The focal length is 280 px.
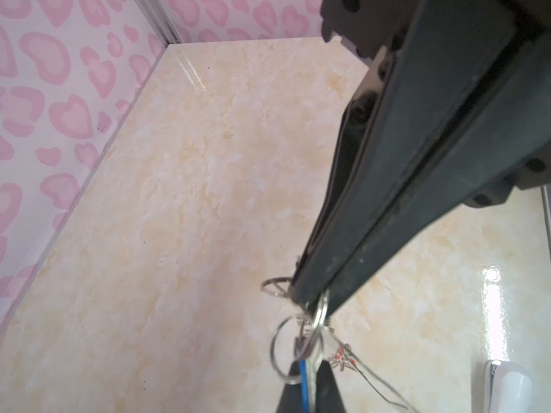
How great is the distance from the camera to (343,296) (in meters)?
0.069

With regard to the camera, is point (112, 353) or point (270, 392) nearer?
point (270, 392)

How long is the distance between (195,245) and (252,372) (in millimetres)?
184

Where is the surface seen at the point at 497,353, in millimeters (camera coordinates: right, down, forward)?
(227, 141, 255)

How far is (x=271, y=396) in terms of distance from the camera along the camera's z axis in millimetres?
304

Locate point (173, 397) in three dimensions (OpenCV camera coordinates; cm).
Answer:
(-11.7, 20.9, 33.6)

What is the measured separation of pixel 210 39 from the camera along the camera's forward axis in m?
0.712

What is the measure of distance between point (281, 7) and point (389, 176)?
660mm

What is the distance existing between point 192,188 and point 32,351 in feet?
0.982

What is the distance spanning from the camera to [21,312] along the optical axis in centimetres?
46.2

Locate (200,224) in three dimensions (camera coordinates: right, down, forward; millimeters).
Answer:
(-109, 26, 437)

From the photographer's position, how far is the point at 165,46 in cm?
72.6

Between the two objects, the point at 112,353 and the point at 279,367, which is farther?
the point at 112,353

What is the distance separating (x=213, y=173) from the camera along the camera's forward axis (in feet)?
1.561

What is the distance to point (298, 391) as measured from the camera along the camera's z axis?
0.249ft

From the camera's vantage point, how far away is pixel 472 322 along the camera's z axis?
27.4 cm

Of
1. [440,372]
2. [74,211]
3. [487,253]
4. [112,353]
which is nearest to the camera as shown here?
[440,372]

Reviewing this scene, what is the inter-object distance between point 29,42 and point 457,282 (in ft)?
2.279

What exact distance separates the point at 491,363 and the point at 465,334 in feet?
0.102

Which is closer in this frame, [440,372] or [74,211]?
[440,372]

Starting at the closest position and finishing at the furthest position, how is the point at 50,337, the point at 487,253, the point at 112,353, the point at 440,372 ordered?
1. the point at 440,372
2. the point at 487,253
3. the point at 112,353
4. the point at 50,337

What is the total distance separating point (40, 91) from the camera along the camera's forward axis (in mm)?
508

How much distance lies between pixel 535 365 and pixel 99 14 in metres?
0.831
